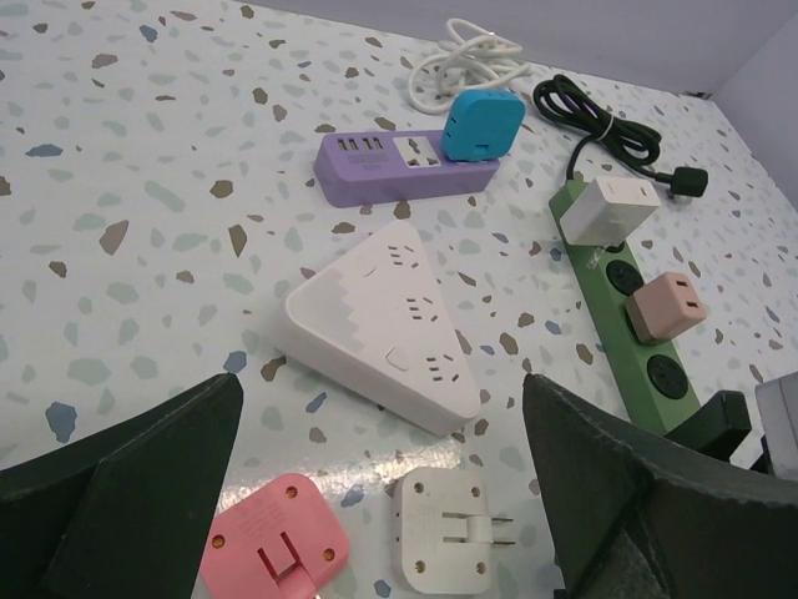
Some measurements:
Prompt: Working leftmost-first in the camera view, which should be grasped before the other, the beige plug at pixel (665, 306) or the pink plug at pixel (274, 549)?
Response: the pink plug

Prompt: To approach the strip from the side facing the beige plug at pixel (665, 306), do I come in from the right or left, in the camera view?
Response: right

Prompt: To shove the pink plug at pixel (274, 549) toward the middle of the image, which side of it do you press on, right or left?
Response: left

